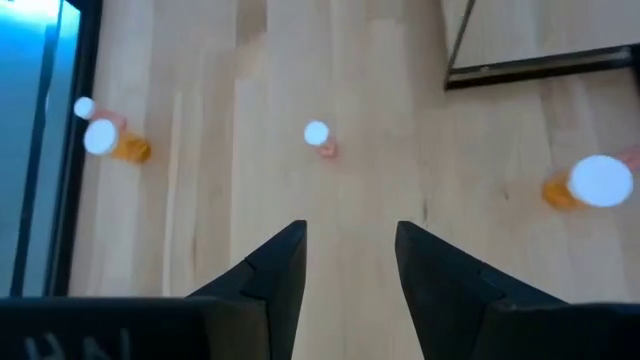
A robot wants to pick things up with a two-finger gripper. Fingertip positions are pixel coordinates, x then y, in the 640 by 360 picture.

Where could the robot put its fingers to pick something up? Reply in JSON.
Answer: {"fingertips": [[305, 154], [339, 131]]}

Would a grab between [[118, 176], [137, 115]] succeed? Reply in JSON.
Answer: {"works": true}

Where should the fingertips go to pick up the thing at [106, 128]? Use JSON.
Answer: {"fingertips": [[108, 166], [129, 120]]}

